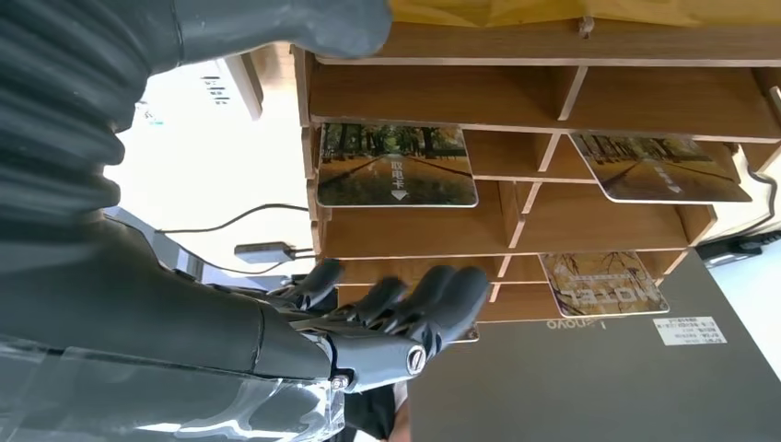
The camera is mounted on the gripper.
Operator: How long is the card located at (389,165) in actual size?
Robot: 5.2 centimetres.
